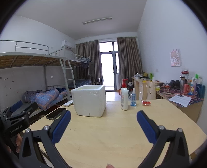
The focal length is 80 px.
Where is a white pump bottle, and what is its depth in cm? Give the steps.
Pixel: (124, 95)
Opposite edges: (124, 78), (124, 110)
Apparent size = 110 - 78 = 32 px
True size ≈ 19.3 cm
Distance from the camera = focal length * true size / apparent size = 80 * 19.3 / 32 = 48.2 cm
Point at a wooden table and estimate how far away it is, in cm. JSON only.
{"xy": [116, 135], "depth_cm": 26.8}
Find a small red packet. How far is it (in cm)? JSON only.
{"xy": [146, 102], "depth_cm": 49.5}
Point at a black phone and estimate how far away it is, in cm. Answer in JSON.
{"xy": [56, 113], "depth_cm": 43.1}
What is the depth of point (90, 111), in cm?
41.9
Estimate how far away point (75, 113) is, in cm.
47.6
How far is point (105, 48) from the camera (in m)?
3.670
